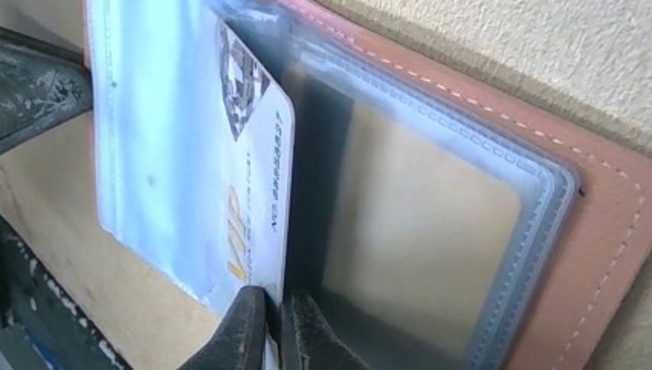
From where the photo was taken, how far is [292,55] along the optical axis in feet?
0.455

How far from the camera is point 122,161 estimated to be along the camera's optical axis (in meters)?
0.192

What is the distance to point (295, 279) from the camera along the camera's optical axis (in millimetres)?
161

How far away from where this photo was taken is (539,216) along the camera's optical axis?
11.0 centimetres

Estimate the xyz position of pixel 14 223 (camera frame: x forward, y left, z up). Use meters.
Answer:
(0.338, 0.164, -0.020)

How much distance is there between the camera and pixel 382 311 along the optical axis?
143 mm

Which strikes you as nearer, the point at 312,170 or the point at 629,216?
the point at 629,216

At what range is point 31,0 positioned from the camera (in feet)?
0.760

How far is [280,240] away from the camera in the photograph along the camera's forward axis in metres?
0.142

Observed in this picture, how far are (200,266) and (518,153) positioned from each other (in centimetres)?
10.3

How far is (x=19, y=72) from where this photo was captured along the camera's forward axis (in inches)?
7.37

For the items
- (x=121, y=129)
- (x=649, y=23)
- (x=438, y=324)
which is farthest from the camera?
(x=121, y=129)

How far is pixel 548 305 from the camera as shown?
0.373 feet

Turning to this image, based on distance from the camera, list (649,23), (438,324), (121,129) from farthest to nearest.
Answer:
(121,129), (438,324), (649,23)

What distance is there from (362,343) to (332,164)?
42 mm

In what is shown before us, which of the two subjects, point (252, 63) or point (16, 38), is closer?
point (252, 63)

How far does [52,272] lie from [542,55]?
277 mm

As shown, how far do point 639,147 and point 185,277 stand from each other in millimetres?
130

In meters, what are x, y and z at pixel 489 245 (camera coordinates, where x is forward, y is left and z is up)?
(0.119, -0.029, -0.011)

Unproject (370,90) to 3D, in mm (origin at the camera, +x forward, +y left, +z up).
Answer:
(127, -8, 17)

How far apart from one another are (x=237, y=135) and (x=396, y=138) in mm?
42

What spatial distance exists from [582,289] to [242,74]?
7.9 cm

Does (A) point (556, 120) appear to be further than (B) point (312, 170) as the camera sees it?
No
